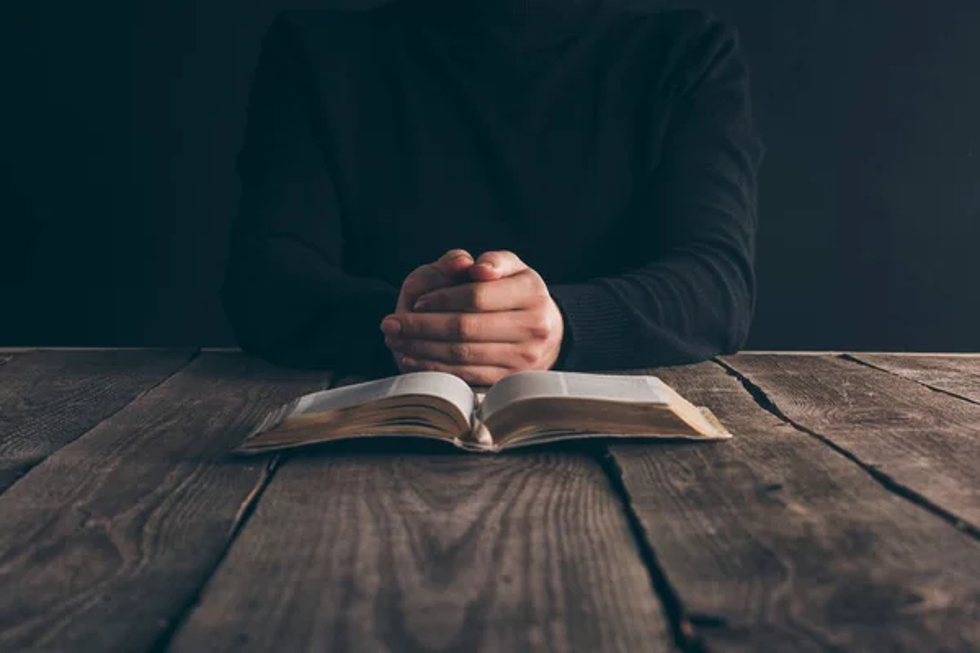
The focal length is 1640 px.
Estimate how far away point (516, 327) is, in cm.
121.3
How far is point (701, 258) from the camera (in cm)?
143.6
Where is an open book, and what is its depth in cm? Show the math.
Position in the image: (487, 412)
Opposite edges: (252, 431), (708, 412)
Size in the image = sqrt((708 - 252)^2 + (431 - 412)^2) = 456 px
Physical size: about 28.0 cm
Distance = focal length * physical size / size in the image = 1640 * 28.0 / 456 = 100.7 cm
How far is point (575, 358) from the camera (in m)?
1.27
